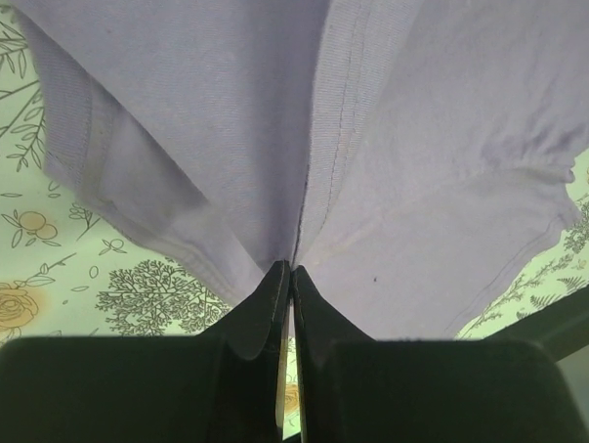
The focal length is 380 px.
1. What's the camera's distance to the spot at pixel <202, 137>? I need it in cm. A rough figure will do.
15 cm.
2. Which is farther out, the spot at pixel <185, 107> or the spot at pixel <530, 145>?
The spot at pixel <530, 145>.
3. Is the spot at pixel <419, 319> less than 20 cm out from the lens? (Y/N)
N.
